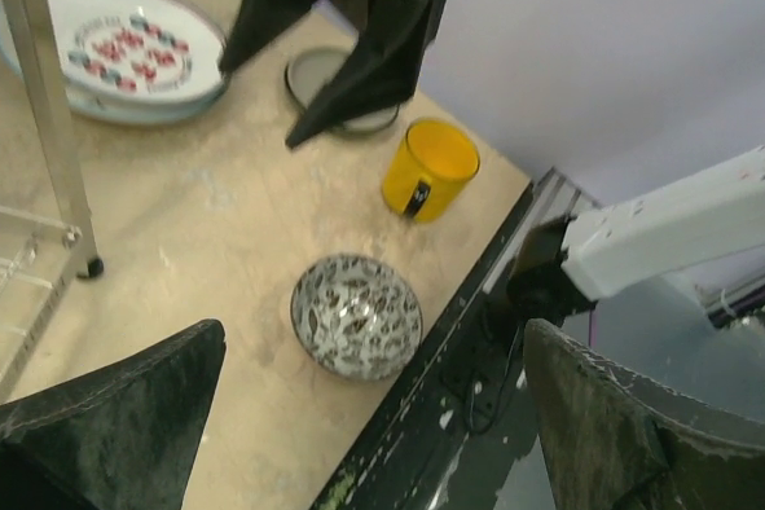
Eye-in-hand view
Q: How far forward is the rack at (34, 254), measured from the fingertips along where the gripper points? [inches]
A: 7.5 in.
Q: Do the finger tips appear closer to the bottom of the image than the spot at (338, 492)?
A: No.
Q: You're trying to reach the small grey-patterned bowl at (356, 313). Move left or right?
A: Left.
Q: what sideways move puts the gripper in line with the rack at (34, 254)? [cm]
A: 29.0 cm left.
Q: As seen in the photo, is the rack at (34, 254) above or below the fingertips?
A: Above.
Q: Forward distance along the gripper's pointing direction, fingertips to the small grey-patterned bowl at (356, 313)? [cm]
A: 19.6 cm.
